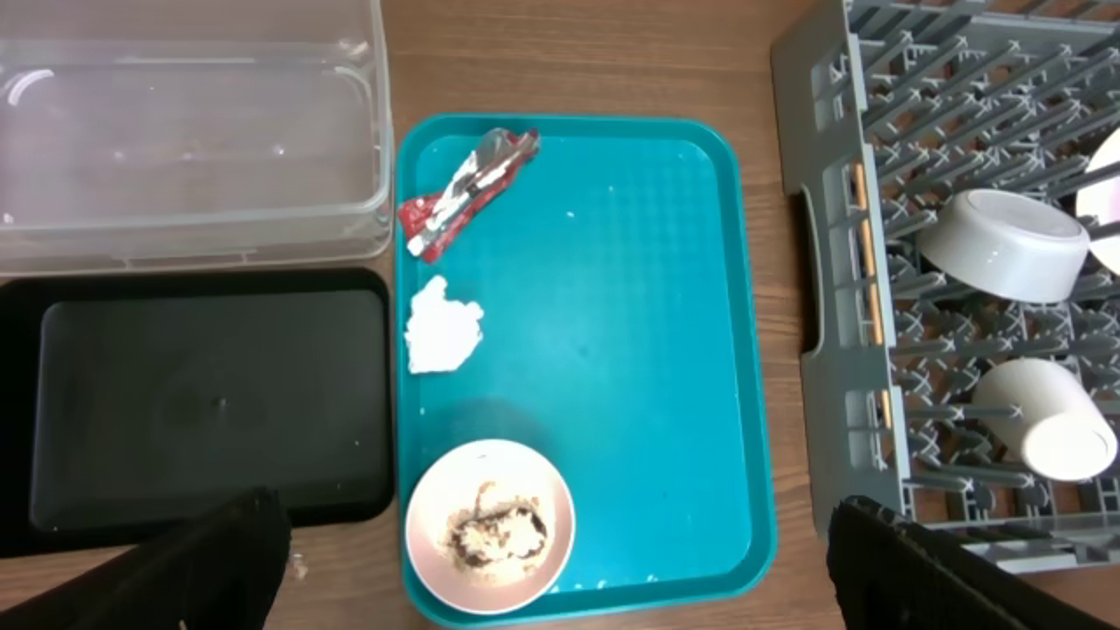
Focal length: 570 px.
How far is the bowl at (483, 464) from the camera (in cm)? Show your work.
True span ≈ 12.2 cm
Opposite edges: (405, 526), (574, 526)
Span in the image = 574 - 405 = 169 px
Depth = focal length · true span / span in the image = 570 · 12.2 / 169 = 41.1 cm
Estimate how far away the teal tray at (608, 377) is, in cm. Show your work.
True span ≈ 30.3 cm
Opposite edges: (400, 374), (758, 352)
Span in the image = √((758 - 400)² + (374 - 352)²) = 359 px
Depth = focal length · true span / span in the image = 570 · 30.3 / 359 = 48.1 cm
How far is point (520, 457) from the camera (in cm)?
42.6
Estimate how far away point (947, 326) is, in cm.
52.5
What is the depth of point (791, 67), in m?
0.53
